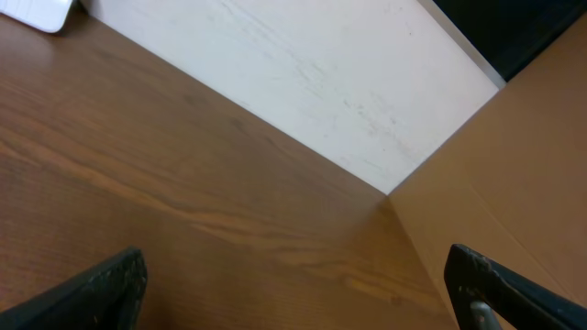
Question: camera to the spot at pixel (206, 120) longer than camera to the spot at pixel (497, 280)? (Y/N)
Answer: Y

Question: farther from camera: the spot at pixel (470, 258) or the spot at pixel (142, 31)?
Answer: the spot at pixel (142, 31)

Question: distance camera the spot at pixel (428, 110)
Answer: around 65.6 centimeters

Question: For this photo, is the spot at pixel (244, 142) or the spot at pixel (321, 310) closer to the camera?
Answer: the spot at pixel (321, 310)

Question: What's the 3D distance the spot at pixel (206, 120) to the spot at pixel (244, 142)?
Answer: around 7.0 centimeters

